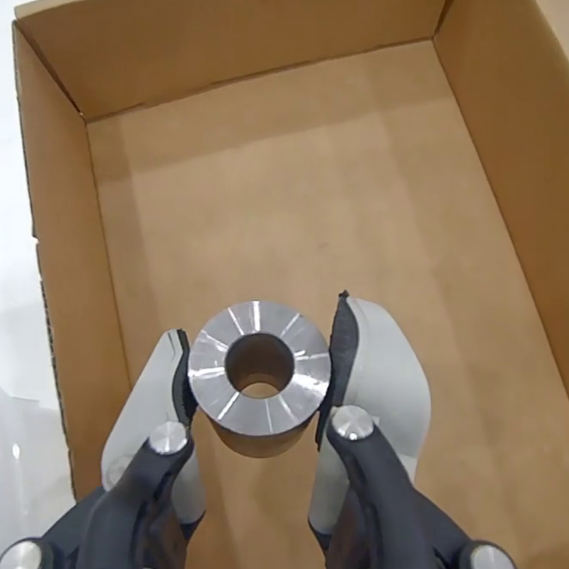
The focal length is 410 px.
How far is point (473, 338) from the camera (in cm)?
19.2
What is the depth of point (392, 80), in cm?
21.8
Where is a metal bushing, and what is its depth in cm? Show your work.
Position in the image: (211, 377)
Endpoints: (215, 315), (305, 426)
Span in pixels = sqrt((305 - 215)^2 + (426 - 315)^2) = 143 px
Actual span ≈ 3.9 cm
Depth = focal length * actual span / span in pixels = 410 * 3.9 / 143 = 11.2 cm
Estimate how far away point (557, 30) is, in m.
0.150
